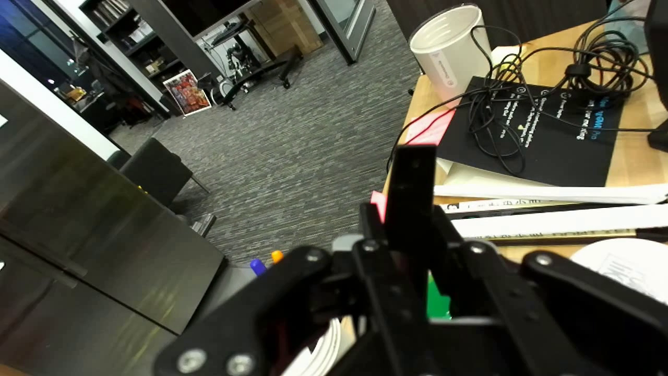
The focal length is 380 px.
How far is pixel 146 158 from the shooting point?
7.484 ft

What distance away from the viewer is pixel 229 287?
217.5 cm

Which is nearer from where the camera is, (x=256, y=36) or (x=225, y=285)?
(x=225, y=285)

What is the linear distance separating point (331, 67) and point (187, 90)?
215.4 centimetres

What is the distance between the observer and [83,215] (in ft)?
5.393

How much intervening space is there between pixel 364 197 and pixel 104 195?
1.224 meters

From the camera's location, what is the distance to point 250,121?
3.762 meters

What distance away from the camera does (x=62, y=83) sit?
15.277ft

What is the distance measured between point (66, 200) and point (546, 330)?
1.907 metres

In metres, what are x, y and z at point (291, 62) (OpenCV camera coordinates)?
(-0.451, -1.312, 4.012)

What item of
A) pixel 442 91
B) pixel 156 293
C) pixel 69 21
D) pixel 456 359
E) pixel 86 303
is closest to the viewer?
pixel 456 359

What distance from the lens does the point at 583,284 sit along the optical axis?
4.21 inches

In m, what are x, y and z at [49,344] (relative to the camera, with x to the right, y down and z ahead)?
(-1.108, 0.609, 1.492)

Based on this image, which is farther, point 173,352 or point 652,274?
point 652,274

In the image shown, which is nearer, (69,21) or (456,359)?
(456,359)

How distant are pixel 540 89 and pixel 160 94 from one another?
524.2 centimetres

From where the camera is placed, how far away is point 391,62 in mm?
2820

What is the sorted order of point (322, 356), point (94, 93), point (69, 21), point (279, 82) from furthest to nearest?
1. point (94, 93)
2. point (69, 21)
3. point (279, 82)
4. point (322, 356)

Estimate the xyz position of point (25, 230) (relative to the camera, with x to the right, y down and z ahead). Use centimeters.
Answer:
(-117.7, 16.0, 145.8)

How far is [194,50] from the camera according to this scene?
3.867 m

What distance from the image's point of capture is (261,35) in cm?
408.7

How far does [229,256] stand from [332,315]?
2.392 metres

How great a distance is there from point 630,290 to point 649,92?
42.4 cm
